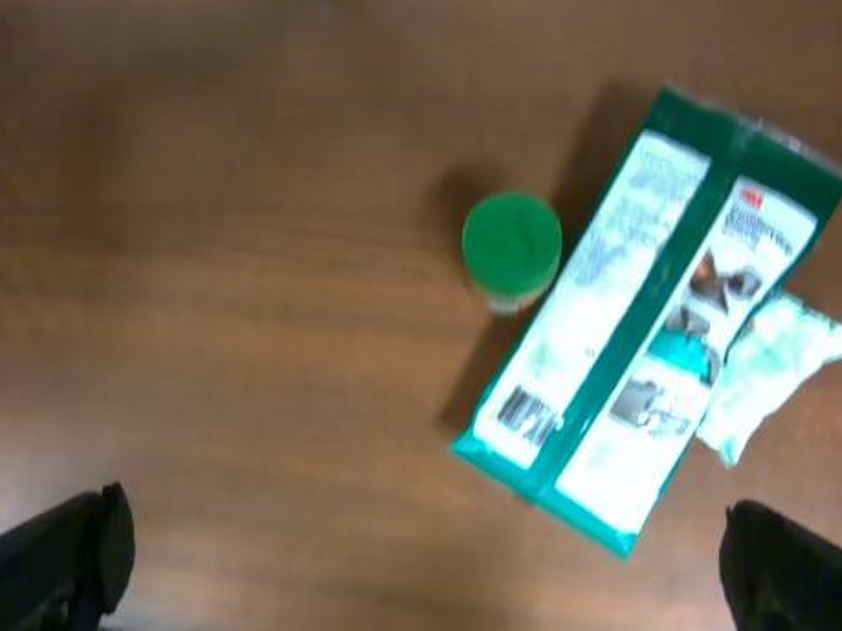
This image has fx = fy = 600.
**After rotating the photo 90 degrees clockwise, is the long green packet near (723, 195) higher or lower than the green-lidded jar?**
Lower

**Poking the long green packet near (723, 195) so it drifts toward the green-lidded jar: right or left side, as the camera sees it?**
Right

